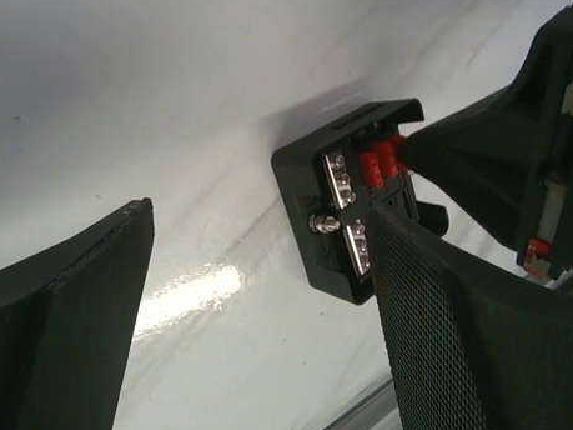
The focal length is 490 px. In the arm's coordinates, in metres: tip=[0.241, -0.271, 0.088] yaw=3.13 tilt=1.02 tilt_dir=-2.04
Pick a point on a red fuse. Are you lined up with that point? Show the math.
Red fuse: at (371, 166)
Going straight down, the gripper lands at: (137, 187)
Offset right in the image ≈ 0.113 m
Offset up in the image ≈ 0.007 m
Image right, in the arm's axes = (cos(yaw), sin(yaw)) = (cos(3.13), sin(3.13)) = (-1.000, 0.012)
Image up, in the arm's axes = (-sin(yaw), cos(yaw)) = (-0.012, -1.000)
Move = offset right × image right + offset up × image up = 0.113 × (-1.000, 0.012) + 0.007 × (-0.012, -1.000) = (-0.113, -0.006) m
Goal = tip + move = (0.241, -0.271) + (-0.113, -0.006) = (0.128, -0.277) m
Length of the move = √((-0.113)² + (-0.006)²) = 0.113 m
Lined up (within 0.02 m)? 0.113 ≥ 0.02, so no
